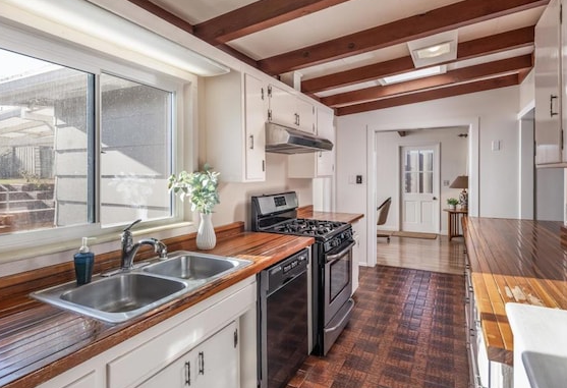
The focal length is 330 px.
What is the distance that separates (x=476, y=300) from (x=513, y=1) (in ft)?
6.46

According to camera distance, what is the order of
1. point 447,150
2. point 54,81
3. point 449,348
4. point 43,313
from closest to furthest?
1. point 43,313
2. point 54,81
3. point 449,348
4. point 447,150

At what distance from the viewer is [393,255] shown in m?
5.45

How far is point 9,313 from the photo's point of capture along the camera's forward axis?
1.20 m

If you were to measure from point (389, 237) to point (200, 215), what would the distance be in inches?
198

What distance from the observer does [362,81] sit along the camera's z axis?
11.6 feet

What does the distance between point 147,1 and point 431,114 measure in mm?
3716

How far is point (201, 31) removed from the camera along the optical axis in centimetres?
223

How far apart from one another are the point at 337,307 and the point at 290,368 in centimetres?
69

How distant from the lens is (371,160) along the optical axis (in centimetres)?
480

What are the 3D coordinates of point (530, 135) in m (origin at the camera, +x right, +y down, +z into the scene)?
(2.93, -0.69, 3.85)

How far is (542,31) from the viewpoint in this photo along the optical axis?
6.11ft

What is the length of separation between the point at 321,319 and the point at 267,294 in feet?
2.46

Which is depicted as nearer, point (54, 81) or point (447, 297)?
point (54, 81)

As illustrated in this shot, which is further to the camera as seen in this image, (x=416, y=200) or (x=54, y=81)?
(x=416, y=200)

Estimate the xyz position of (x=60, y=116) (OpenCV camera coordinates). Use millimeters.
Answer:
(-1107, -384, 1705)

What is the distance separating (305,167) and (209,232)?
5.57 ft

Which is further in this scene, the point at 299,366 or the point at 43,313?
the point at 299,366

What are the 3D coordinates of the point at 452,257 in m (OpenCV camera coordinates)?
(2.73, 1.02, 5.26)

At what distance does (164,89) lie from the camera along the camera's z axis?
7.33 feet

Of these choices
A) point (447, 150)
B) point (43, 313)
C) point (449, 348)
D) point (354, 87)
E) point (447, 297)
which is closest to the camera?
point (43, 313)

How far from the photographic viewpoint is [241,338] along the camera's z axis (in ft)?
5.84

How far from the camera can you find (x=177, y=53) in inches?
76.6
